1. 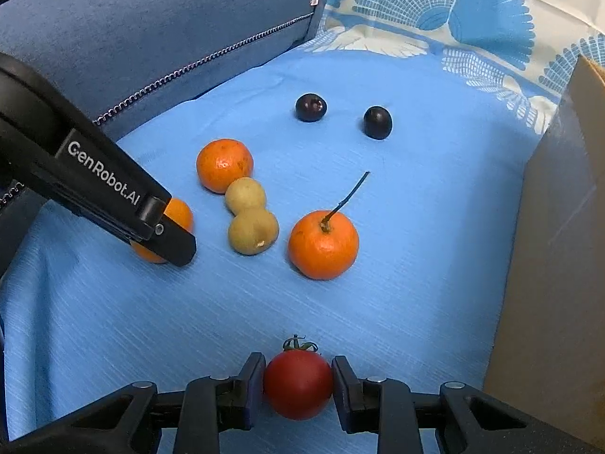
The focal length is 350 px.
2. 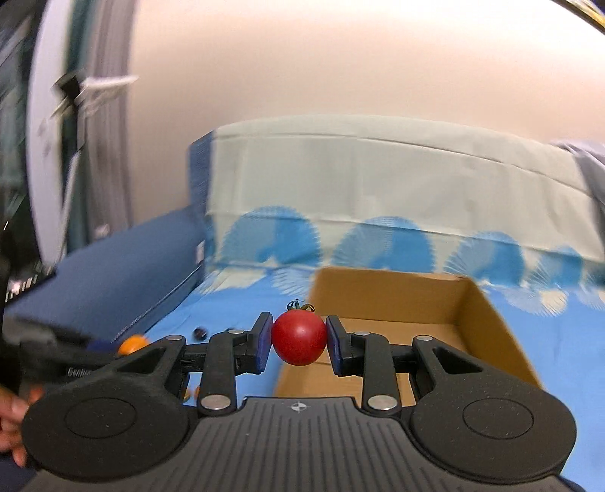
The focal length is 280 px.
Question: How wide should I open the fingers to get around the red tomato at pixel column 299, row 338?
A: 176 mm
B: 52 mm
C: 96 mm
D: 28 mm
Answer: D

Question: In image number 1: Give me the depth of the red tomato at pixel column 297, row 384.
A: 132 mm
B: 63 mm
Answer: A

